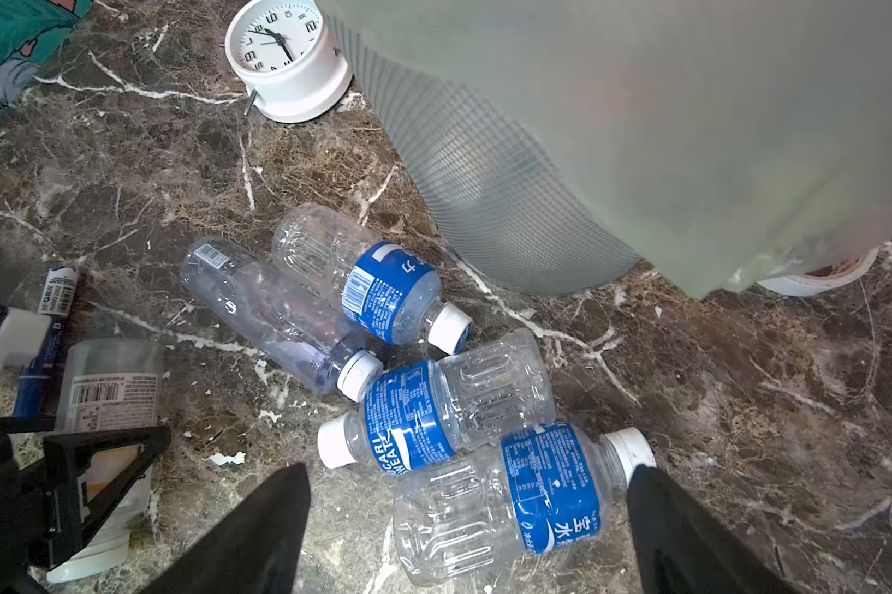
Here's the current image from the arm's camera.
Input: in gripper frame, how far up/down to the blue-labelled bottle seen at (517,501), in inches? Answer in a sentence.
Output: The gripper's vertical error to the blue-labelled bottle seen at (517,501), expressed in its own frame, is 4.5 inches down.
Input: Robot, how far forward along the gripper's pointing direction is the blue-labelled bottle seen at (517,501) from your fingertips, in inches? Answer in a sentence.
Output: Measured along the approach axis, the fingertips are short of the blue-labelled bottle seen at (517,501) by 2.9 inches.
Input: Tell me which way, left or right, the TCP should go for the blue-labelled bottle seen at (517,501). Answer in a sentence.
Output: The lateral correction needed for the blue-labelled bottle seen at (517,501) is to the right.
